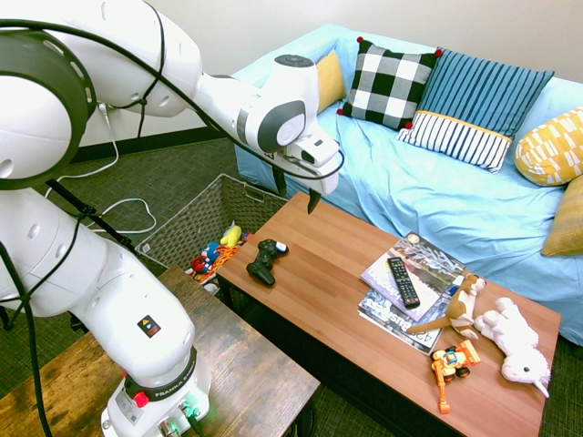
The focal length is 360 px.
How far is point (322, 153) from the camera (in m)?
0.672
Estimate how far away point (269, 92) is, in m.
0.574
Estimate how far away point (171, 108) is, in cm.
39.4
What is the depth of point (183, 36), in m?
0.368
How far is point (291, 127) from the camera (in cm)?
58.9
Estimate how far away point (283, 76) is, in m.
0.579
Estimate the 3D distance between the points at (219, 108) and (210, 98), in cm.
2.0
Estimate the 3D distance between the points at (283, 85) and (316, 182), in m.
0.218
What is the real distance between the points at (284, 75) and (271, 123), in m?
0.087
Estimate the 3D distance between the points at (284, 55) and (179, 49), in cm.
29.1
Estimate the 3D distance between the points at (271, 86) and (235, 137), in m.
0.105
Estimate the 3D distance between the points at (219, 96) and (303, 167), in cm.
22.1
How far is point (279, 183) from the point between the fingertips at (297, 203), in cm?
6.5
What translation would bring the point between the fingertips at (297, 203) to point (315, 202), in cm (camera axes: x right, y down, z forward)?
4.0, 0.0, -5.2
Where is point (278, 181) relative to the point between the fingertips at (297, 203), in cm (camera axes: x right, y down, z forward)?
-4.5, -5.1, -1.8
